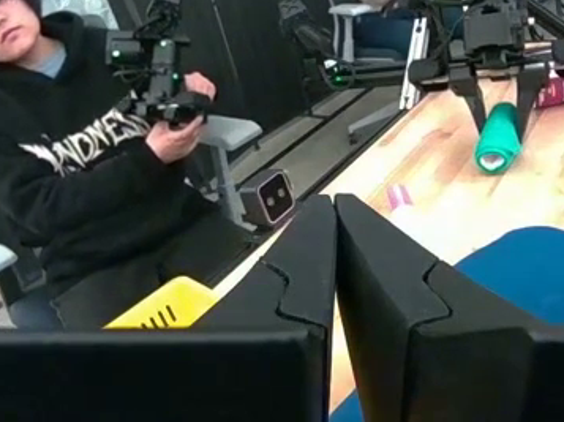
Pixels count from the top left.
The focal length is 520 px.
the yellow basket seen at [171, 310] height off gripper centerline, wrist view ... down 7.6 inches
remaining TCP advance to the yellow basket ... 8.2 inches
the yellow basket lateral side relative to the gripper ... left
